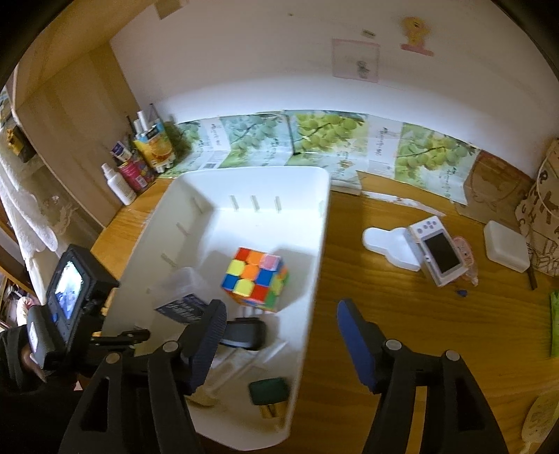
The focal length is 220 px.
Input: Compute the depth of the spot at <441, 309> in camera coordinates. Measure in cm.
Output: Around 22.5 cm
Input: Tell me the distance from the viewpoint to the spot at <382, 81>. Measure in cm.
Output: Around 24.1 cm
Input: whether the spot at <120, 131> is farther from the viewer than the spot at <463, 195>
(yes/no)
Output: Yes
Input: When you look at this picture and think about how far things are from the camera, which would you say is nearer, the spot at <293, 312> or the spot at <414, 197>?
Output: The spot at <293, 312>
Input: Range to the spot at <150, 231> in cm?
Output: Around 27.6 cm
